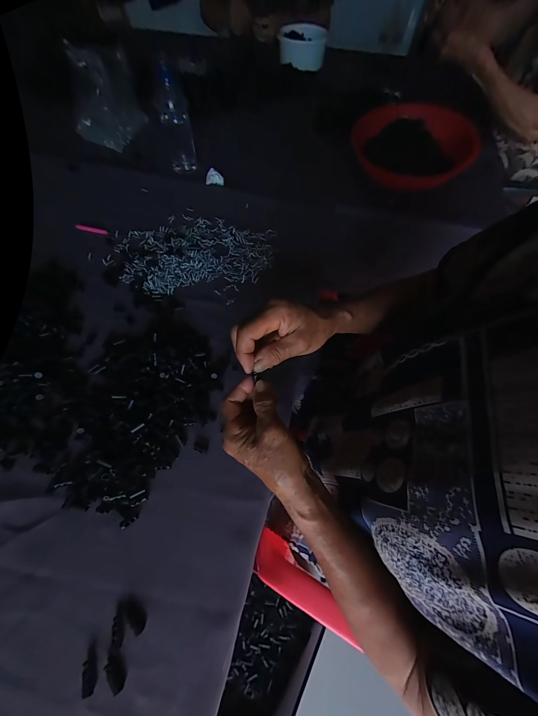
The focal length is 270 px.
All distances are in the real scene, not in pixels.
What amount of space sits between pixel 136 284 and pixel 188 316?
118mm

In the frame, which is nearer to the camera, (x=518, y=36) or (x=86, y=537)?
(x=86, y=537)

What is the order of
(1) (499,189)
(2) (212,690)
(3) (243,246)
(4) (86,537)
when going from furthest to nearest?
1. (1) (499,189)
2. (3) (243,246)
3. (4) (86,537)
4. (2) (212,690)

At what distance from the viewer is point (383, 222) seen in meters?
0.539

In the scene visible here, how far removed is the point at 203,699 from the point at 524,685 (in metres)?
0.266

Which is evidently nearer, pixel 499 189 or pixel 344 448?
pixel 344 448

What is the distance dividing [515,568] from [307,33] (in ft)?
4.371

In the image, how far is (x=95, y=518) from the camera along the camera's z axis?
11.78 inches

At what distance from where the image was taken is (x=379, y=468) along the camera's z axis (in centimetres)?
23.5

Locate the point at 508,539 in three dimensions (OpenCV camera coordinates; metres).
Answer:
(0.125, 0.095, 0.139)

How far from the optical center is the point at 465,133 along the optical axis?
0.636 m

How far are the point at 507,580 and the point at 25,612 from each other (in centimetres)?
41.4

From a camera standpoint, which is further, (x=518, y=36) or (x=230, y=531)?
(x=518, y=36)

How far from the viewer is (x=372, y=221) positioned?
1.755ft

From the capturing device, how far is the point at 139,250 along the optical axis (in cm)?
48.5

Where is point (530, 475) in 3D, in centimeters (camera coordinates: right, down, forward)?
(13.4, 6.0, 13.6)

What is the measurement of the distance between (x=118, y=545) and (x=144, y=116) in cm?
94.0

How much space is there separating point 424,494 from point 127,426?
12.49 inches

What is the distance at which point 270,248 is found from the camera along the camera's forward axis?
49.8 centimetres

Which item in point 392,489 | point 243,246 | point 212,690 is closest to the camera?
point 392,489

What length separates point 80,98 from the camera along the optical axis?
24.20 inches

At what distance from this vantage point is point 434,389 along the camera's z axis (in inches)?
8.28

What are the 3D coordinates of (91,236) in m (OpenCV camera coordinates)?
(-0.333, -0.228, 0.497)
